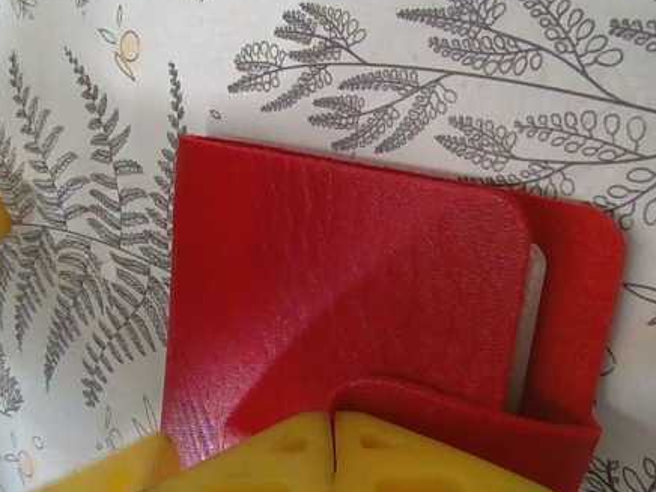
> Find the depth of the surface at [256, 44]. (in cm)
10.4 centimetres from the camera.
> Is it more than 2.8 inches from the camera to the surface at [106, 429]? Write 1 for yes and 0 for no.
1
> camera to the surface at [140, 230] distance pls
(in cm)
13.0 centimetres or so.
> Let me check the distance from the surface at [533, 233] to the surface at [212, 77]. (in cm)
Roughly 6.7 centimetres.
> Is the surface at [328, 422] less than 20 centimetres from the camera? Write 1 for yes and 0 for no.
1
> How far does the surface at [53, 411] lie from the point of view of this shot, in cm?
Estimated at 16.4 centimetres.
